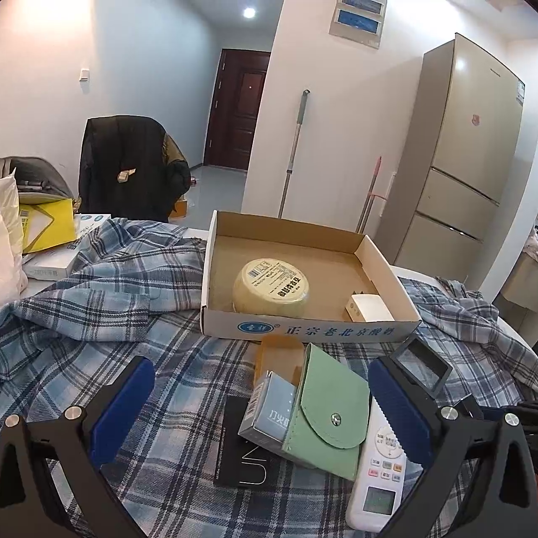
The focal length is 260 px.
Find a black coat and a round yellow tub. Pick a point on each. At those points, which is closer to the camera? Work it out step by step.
Black coat: at (128, 168), depth ≈ 111.7 cm
Round yellow tub: at (271, 287), depth ≈ 22.7 cm
Comparison: 22.7 < 111.7
Closer: round yellow tub
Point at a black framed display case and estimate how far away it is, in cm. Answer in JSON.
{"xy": [424, 369], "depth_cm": 24.1}
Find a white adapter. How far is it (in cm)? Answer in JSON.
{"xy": [369, 308], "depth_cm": 27.5}
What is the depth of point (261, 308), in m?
0.217
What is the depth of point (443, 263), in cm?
117.3
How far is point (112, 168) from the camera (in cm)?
108.9
